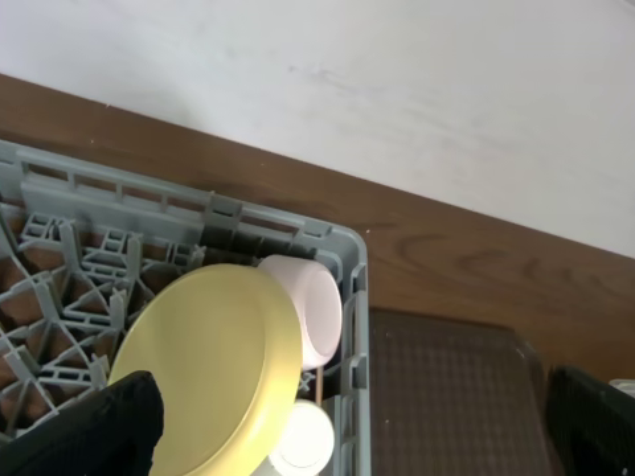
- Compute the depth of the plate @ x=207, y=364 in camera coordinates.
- Looks like 31.7 cm.
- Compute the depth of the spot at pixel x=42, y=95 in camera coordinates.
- Looks like 52.0 cm.
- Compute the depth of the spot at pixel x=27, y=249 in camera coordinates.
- Looks like 42.3 cm.
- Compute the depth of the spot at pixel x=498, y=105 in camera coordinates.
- Looks like 51.5 cm.
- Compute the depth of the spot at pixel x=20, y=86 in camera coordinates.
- Looks like 51.6 cm.
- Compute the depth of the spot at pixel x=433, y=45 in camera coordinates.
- Looks like 45.4 cm.
